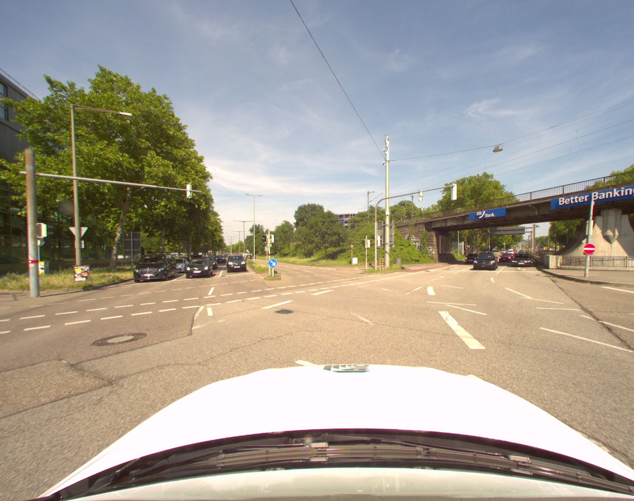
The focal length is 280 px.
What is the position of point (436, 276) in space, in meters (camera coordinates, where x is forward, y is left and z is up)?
(18.66, -8.37, -1.76)

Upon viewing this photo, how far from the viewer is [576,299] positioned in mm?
8430

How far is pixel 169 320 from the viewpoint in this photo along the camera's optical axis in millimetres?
7662

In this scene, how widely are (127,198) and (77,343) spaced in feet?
76.1

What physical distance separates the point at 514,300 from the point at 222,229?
174 feet

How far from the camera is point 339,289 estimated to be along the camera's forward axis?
1265cm

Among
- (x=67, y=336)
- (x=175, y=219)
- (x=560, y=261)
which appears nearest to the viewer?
(x=67, y=336)

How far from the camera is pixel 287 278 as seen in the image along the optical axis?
19578 millimetres

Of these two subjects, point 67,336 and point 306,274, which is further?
point 306,274

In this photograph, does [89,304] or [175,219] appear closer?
[89,304]

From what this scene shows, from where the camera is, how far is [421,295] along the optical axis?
10068 mm

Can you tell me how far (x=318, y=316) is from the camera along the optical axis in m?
7.16

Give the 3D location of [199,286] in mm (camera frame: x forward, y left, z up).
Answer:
(16439, 6562, -2016)

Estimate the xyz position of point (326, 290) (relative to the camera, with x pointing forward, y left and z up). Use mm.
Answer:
(12268, -468, -1746)

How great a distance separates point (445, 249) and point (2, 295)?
4481cm

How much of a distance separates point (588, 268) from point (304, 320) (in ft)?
75.8

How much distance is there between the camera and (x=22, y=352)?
5.53 m

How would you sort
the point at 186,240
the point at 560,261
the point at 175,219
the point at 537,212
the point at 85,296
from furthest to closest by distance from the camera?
1. the point at 186,240
2. the point at 175,219
3. the point at 537,212
4. the point at 560,261
5. the point at 85,296

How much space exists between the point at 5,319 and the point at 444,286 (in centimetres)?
1557

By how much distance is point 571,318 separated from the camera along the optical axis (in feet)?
19.2

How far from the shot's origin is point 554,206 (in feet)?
76.8

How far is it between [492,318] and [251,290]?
10079 mm

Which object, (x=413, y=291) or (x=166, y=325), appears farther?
(x=413, y=291)
